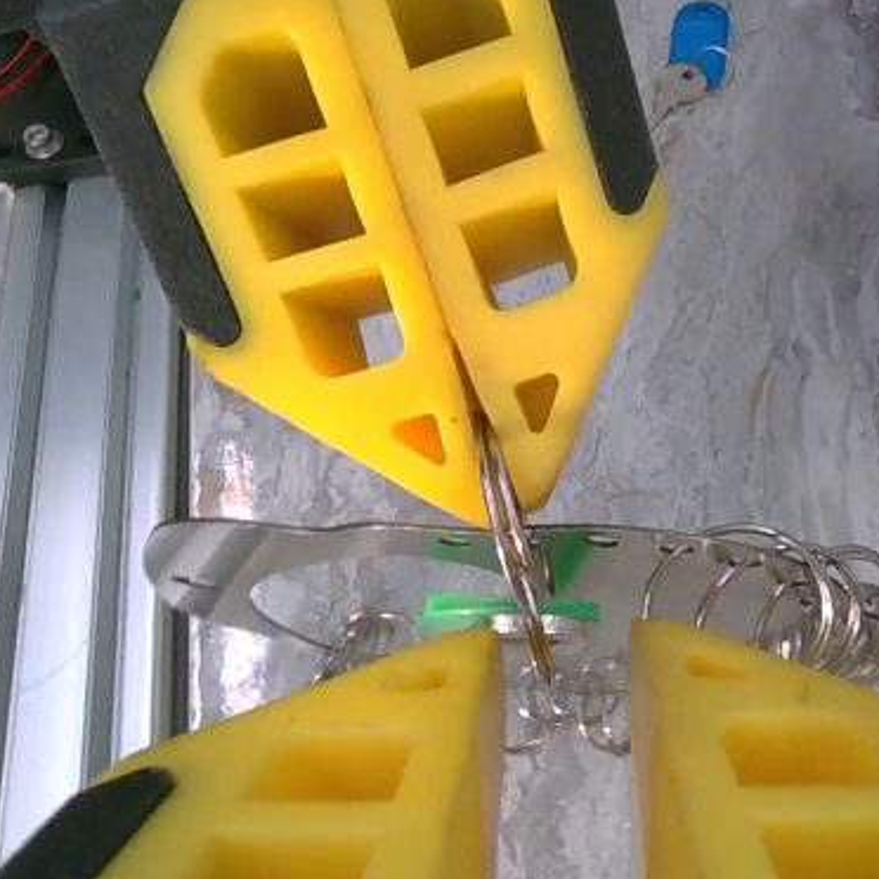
| the blue key at 695,43 up/down from approach axis (gripper frame) | up: 1.5cm |
| the blue key at 695,43 left-right offset | right: 5.4cm |
| axial distance tip to the blue key at 695,43 | 30.7cm |
